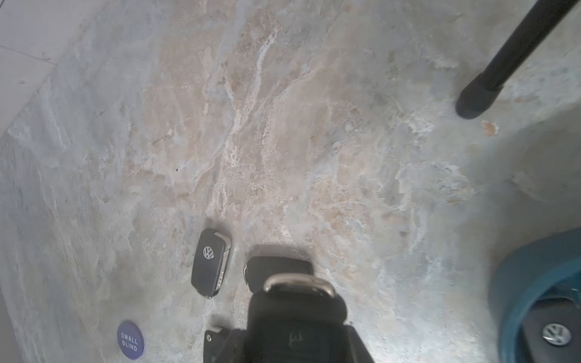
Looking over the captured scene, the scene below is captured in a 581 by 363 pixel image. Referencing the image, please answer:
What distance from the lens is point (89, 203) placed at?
36.0 cm

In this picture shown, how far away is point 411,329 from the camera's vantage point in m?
0.201

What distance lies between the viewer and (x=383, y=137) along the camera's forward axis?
202 millimetres

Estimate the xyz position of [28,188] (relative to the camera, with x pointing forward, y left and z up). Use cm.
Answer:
(42.6, 44.2, -1.1)

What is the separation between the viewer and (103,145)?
339 millimetres

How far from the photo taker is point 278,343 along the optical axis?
0.077 meters

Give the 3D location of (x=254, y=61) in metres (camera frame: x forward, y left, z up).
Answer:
(0.243, 0.035, 0.104)

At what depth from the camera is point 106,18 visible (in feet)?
1.052

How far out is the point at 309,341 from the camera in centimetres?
7.6

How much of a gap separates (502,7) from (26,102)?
61.2 cm

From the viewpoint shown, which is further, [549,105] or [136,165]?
[136,165]

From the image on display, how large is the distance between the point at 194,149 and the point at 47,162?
0.299 m

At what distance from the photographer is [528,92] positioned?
16.6 centimetres

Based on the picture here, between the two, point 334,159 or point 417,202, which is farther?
point 334,159

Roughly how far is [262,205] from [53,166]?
0.370 meters

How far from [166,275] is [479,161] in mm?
336

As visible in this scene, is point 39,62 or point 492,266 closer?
point 492,266

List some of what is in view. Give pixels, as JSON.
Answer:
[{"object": "car key", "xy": [292, 306]}, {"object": "storage box", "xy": [526, 266]}]
